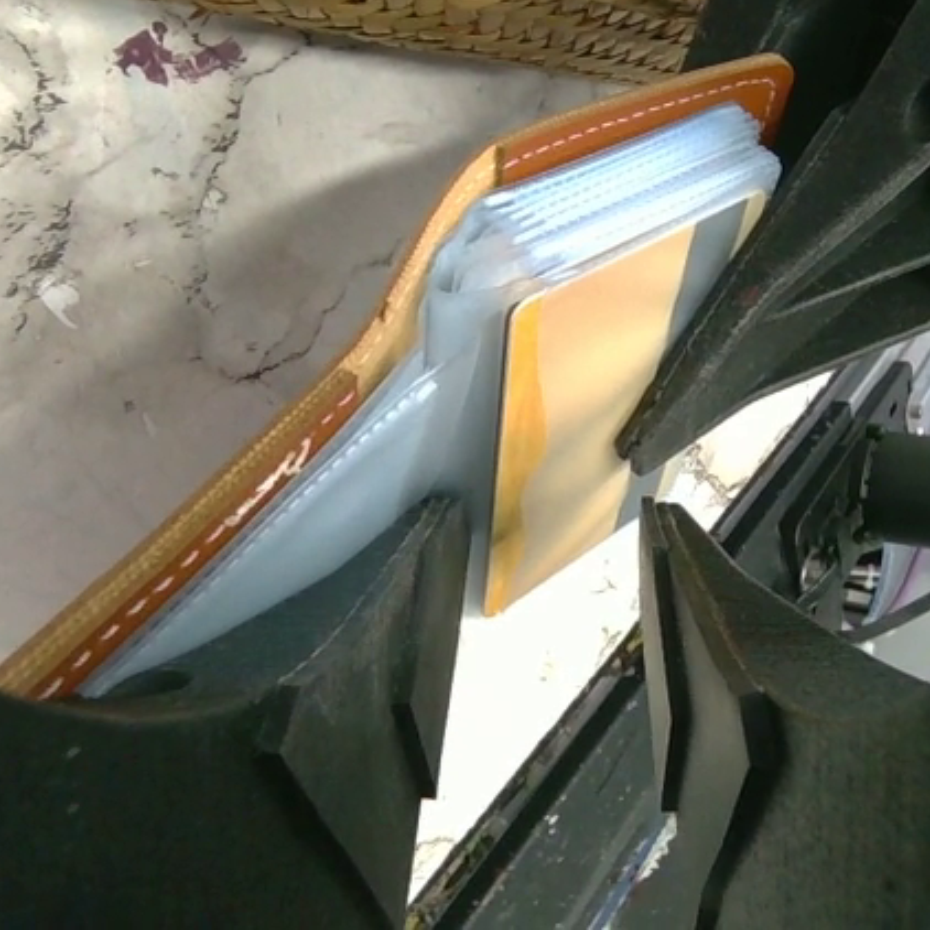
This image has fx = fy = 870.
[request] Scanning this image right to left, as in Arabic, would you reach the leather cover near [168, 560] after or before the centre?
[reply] after
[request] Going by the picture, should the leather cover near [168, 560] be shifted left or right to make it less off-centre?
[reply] right
